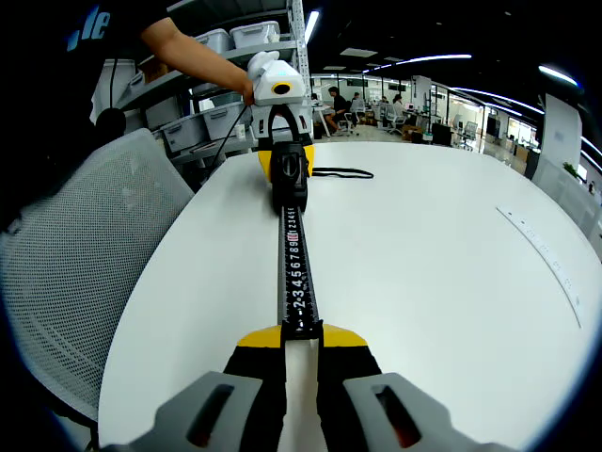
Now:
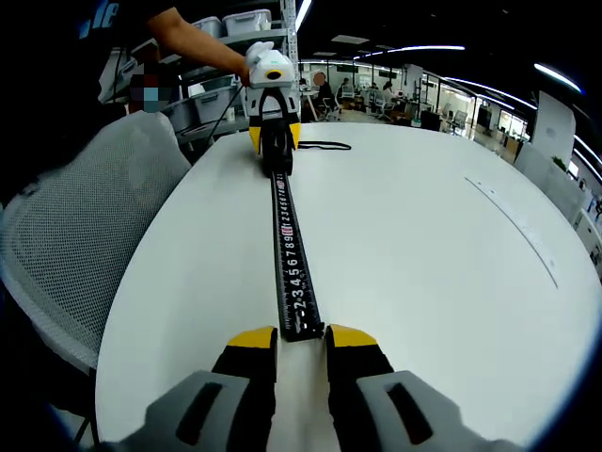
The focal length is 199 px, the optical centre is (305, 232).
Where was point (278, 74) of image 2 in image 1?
[287, 88]
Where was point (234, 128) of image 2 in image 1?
[245, 146]
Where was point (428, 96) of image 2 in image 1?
[438, 108]
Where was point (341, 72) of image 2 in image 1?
[352, 87]
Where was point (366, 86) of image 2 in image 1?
[376, 100]
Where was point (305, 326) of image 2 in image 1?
moved
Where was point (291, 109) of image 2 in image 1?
[302, 129]
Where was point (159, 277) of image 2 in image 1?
[153, 339]
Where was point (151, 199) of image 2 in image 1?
[149, 232]
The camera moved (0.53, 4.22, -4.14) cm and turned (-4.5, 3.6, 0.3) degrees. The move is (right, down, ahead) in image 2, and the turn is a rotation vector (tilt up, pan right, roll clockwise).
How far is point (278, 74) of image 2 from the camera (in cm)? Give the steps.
Match in image 1: (287, 88)
Lens distortion: too large to triangulate
Depth ≈ 25.0 cm
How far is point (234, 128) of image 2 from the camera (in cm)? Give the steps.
Match in image 1: (245, 146)
Lens distortion: too large to triangulate
Depth ≈ 98.6 cm
